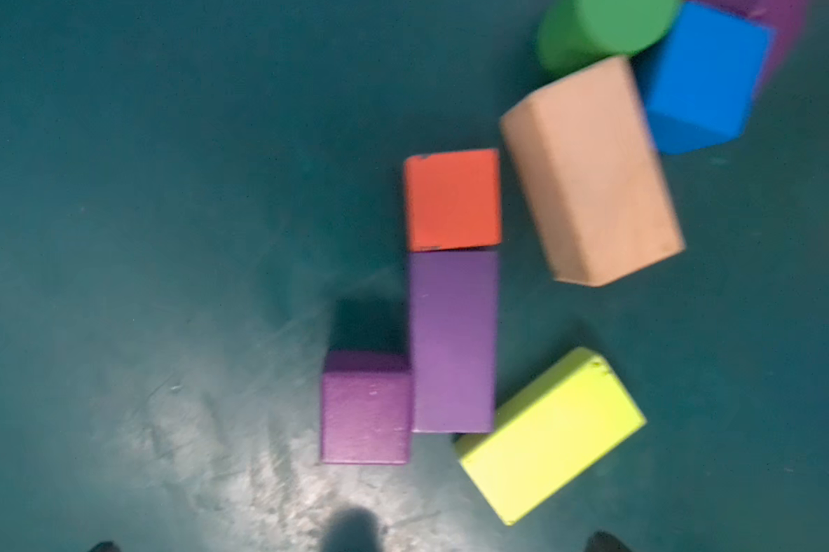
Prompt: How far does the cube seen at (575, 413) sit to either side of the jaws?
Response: 8.0 centimeters to the right

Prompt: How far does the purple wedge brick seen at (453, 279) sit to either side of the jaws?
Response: 3.6 centimeters to the right

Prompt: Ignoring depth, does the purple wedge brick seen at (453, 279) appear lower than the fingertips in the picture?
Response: no

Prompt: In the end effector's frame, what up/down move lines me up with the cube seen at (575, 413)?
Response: 2.5 centimeters down

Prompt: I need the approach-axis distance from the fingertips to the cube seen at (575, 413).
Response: ~6.6 centimeters

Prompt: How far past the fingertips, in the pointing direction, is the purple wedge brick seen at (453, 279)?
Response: ~8.2 centimeters

